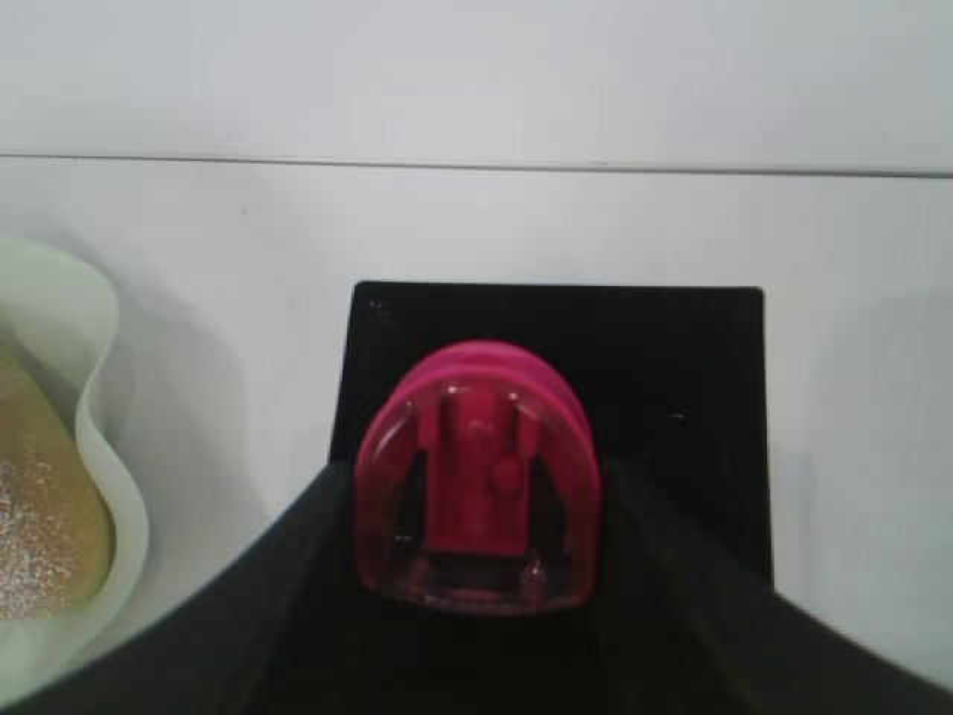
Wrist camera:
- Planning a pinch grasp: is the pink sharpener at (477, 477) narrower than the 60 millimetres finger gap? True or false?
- true
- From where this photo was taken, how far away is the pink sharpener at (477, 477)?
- 107 millimetres
